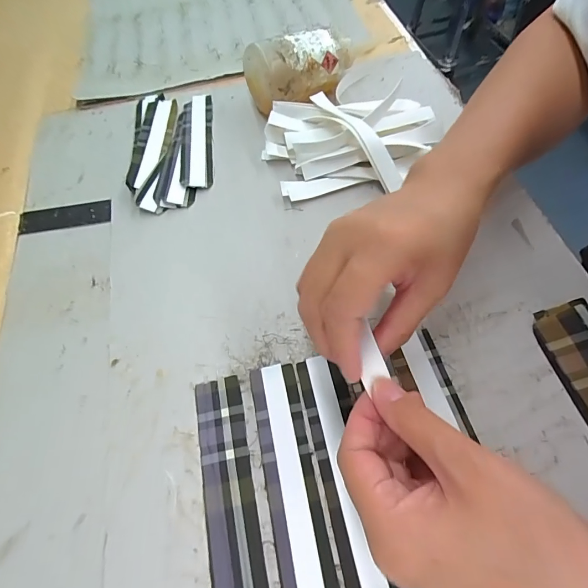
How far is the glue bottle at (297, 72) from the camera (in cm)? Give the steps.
Opposite edges: (247, 84), (350, 47)
True size ≈ 11.7 cm
Size in pixels = √((350 - 247)² + (84 - 47)²) = 109 px
Focal length ≈ 380 px
Depth = focal length × true size / size in pixels = 380 × 11.7 / 109 = 40.8 cm
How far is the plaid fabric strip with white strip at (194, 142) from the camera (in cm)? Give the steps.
Opposite edges: (196, 95), (196, 188)
True size ≈ 9.9 cm
Size in pixels = 188 - 95 = 93 px
Depth = focal length × true size / size in pixels = 380 × 9.9 / 93 = 40.5 cm
